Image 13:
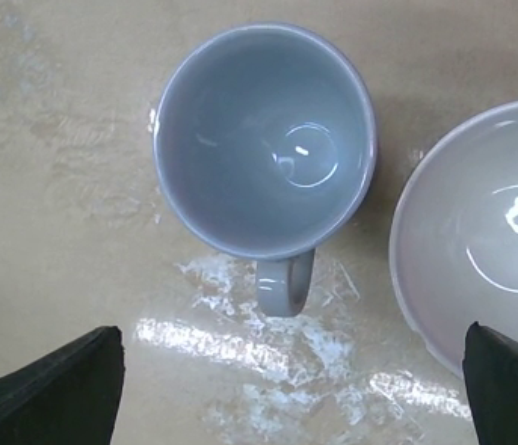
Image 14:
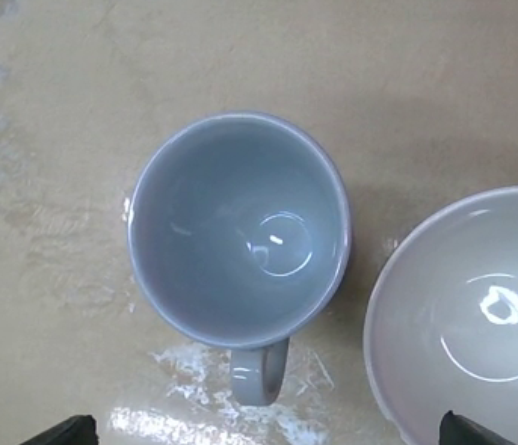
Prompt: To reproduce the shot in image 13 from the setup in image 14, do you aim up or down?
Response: down

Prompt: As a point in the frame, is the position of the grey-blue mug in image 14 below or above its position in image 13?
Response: below

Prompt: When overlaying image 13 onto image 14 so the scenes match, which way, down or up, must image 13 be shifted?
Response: down

